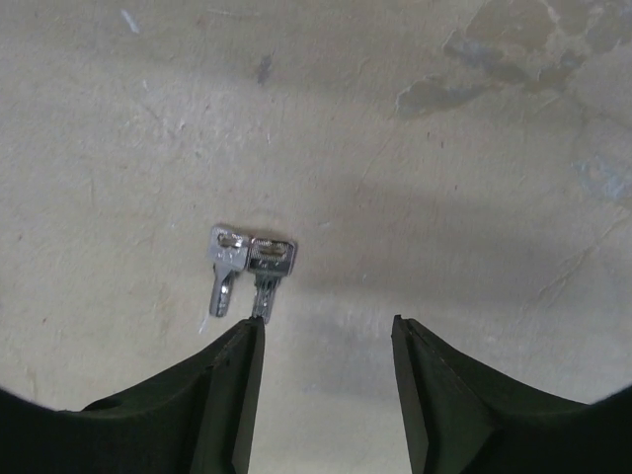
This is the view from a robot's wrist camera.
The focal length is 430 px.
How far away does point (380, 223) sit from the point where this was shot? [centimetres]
17.6 centimetres.

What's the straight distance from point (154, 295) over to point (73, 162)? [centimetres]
6.4 centimetres.

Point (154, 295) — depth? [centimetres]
19.1 centimetres.

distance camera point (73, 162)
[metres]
0.179 metres.

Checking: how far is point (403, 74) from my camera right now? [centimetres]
16.2 centimetres.

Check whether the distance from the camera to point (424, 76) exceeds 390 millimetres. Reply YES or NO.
NO.

